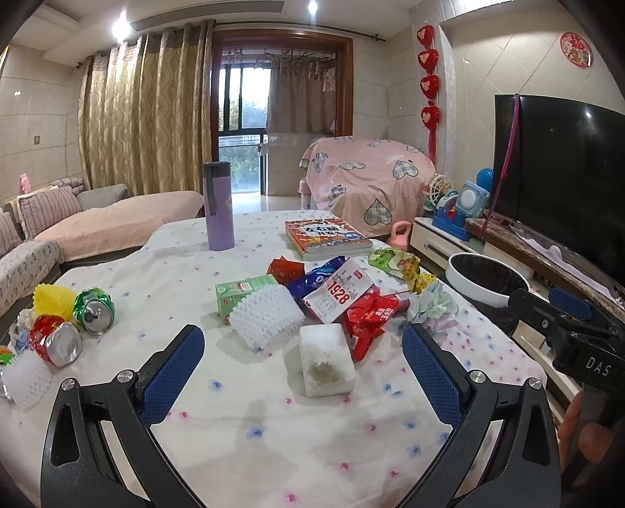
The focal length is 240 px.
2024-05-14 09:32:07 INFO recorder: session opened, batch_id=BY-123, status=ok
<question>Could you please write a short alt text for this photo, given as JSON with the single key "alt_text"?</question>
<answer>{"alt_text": "A gripper reaching over a cloth-covered table scattered with wrappers, cans and other items in a living room"}</answer>
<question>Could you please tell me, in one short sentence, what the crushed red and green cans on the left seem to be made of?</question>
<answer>They seem to be made of thin metal.</answer>
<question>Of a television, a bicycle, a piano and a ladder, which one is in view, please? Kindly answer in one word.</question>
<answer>Television</answer>
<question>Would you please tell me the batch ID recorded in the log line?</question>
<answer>It is BY-123.</answer>
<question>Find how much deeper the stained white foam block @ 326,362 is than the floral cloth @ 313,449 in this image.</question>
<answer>0.062 m.</answer>
